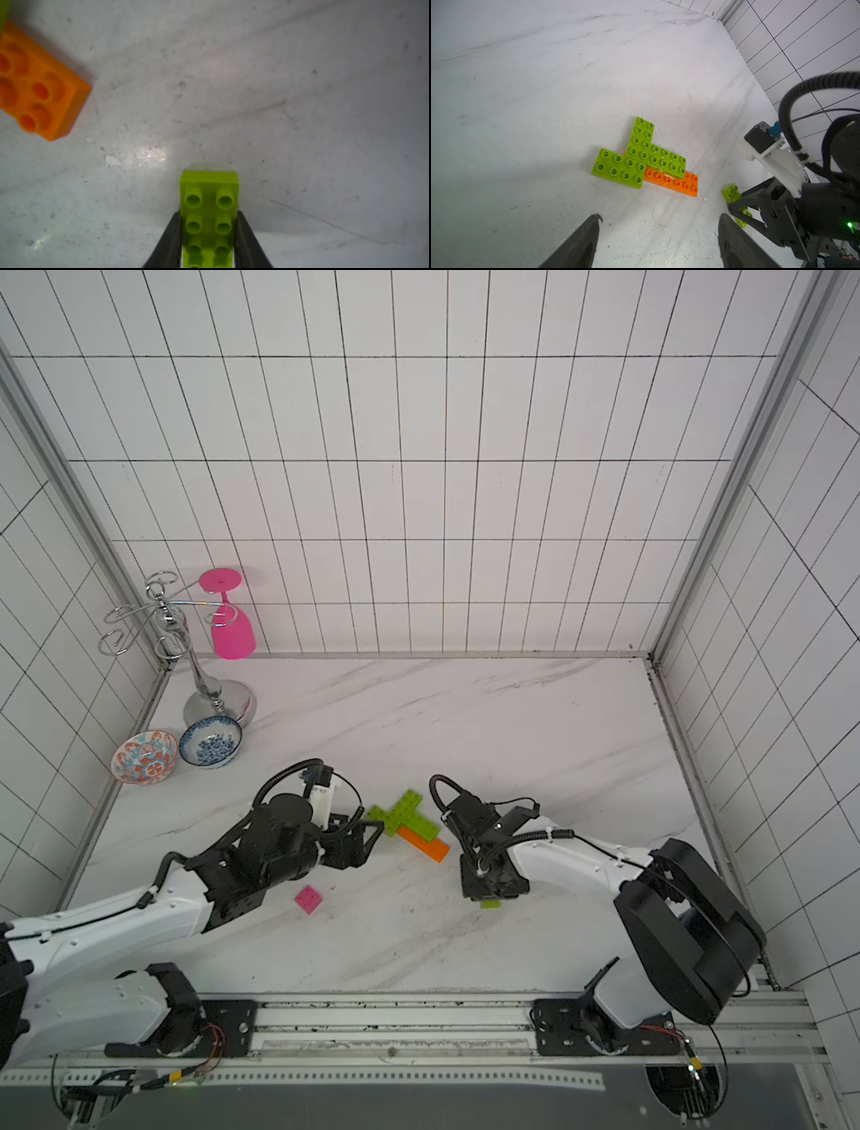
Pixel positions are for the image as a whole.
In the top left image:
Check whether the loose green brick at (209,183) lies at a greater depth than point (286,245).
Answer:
no
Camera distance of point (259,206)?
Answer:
roughly 0.092 m
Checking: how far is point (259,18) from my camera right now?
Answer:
roughly 0.065 m
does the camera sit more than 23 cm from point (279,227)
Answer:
no
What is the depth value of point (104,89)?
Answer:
roughly 0.075 m
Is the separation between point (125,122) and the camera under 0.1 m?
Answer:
yes
